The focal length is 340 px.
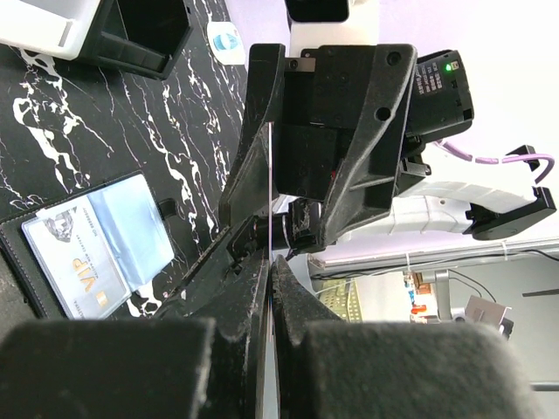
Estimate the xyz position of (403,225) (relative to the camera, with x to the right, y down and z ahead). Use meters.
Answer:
(0.192, 0.020, 0.504)

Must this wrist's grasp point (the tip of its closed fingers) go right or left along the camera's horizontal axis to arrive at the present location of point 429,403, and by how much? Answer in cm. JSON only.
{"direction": "right", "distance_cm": 1.9}

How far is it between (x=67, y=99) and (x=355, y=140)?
0.813 ft

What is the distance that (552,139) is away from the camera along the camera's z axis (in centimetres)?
67.1

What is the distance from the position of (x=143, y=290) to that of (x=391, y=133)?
0.857ft

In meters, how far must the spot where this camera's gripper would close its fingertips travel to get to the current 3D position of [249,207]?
0.052

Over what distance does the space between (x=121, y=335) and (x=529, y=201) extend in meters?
0.502

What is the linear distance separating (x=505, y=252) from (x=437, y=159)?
54.8 cm

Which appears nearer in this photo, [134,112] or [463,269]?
[134,112]

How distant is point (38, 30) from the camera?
22.9cm

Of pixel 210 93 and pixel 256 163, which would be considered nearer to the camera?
pixel 256 163

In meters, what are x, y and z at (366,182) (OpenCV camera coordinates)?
(0.052, -0.016, 0.193)

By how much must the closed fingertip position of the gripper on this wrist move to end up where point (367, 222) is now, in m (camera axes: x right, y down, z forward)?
(0.057, -0.013, 0.053)

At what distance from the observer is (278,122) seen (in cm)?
21.3

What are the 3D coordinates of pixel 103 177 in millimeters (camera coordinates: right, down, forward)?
(-153, -31, 308)

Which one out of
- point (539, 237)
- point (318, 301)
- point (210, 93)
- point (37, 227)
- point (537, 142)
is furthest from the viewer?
point (539, 237)

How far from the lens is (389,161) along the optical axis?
7.88 inches

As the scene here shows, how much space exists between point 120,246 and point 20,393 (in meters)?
0.293

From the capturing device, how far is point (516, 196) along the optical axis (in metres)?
0.410

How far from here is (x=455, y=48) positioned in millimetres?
643

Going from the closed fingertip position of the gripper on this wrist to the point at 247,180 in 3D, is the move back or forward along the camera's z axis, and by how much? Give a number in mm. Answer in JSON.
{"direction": "forward", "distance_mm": 38}

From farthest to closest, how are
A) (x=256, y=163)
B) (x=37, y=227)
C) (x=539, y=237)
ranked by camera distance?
1. (x=539, y=237)
2. (x=37, y=227)
3. (x=256, y=163)

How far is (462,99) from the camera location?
0.250 metres

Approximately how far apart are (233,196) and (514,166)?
1.313 ft

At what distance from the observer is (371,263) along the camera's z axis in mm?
848

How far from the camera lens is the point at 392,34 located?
2.143ft

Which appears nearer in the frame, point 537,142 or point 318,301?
point 318,301
